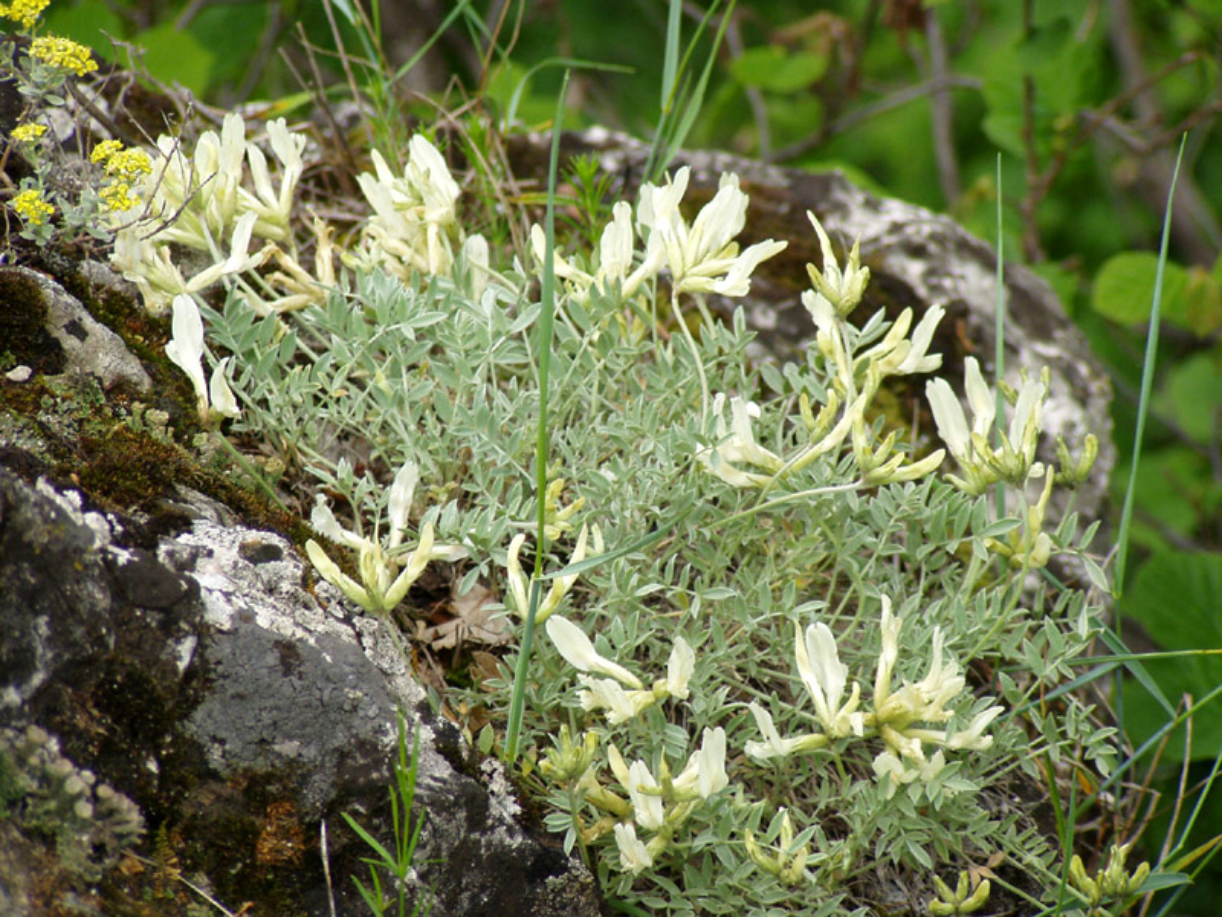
Query: How wide is the flower cluster at (843, 392) where the fingers would close on it? In inches, please. Round it. Just the number.
Result: 2
Query: How wide is the pea-like flower at (376, 555) where the fingers would close on it? In inches, please. Round it. Just the number.
Result: 1
Query: Need the green grass blade at (543, 431)'s length. In inches, please. Round it. Just the number.
Result: 6
Query: Length of the straight line joining the pea-like flower at (376, 555) and the flower cluster at (843, 392)? In inches, please. Round it. Just the number.
Result: 5
